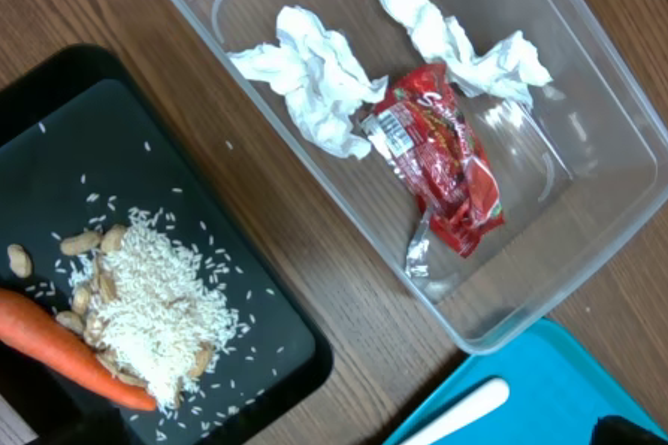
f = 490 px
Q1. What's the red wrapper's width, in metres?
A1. From the image, the width of the red wrapper is estimated at 0.062 metres.

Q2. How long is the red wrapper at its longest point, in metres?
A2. Along its longest axis, the red wrapper measures 0.123 metres.

